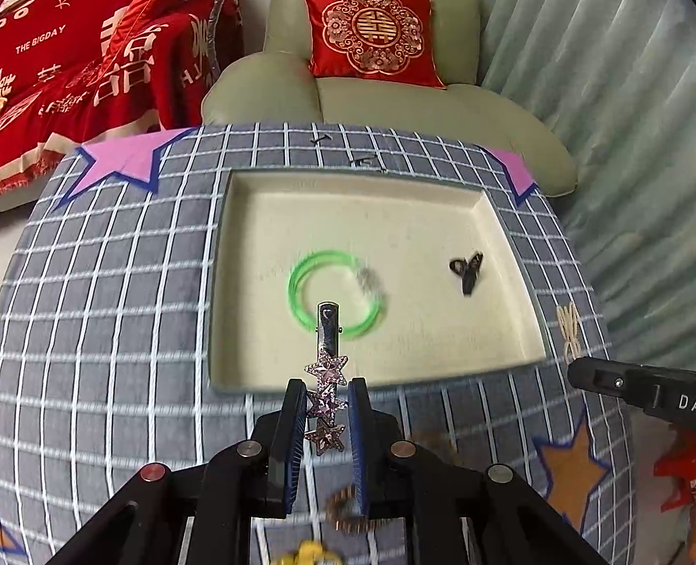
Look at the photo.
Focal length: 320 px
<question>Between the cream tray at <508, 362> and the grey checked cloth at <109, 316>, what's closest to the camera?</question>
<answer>Looks like the grey checked cloth.</answer>
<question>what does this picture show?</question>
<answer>it shows a gripper holding a shiny star-decorated clip above a checked table with a cream tray on it.</answer>
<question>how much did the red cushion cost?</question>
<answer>can't tell from the photo</answer>
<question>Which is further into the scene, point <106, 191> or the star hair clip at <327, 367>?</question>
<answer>It would be point <106, 191>.</answer>
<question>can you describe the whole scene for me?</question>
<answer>a black gripper is holding a sparkly clip with stars on it over a table with a grey and white checked cloth. a shallow cream tray on the table has a green ring-shaped item and a small black item in it. behind the table there's a pale green seat with a red cushion, some red fabric on the left and a greenish curtain on the right.</answer>
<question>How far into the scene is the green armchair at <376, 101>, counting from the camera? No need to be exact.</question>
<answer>The depth is 69 cm.</answer>
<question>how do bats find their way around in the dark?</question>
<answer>many bats make high-pitched calls and listen for the echoes.</answer>
